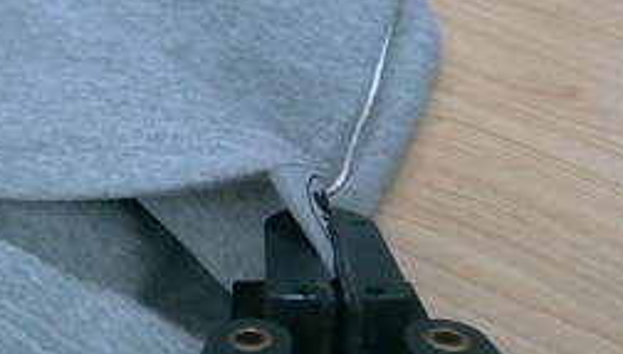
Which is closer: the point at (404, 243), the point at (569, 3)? the point at (404, 243)
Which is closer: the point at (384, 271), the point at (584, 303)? the point at (384, 271)
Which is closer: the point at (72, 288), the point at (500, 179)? the point at (72, 288)
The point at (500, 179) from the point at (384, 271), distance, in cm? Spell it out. thirteen centimetres
